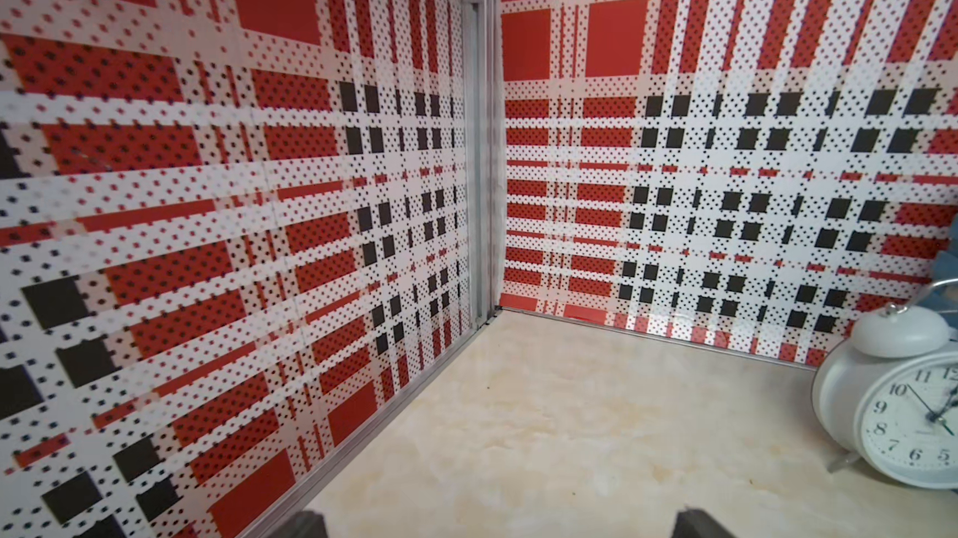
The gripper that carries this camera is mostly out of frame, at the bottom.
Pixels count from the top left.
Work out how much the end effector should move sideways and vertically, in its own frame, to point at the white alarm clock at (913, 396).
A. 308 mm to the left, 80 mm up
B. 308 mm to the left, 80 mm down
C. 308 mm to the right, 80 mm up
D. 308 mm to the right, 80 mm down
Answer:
D. 308 mm to the right, 80 mm down
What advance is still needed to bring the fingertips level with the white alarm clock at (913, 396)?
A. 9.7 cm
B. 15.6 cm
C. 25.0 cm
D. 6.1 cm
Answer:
B. 15.6 cm
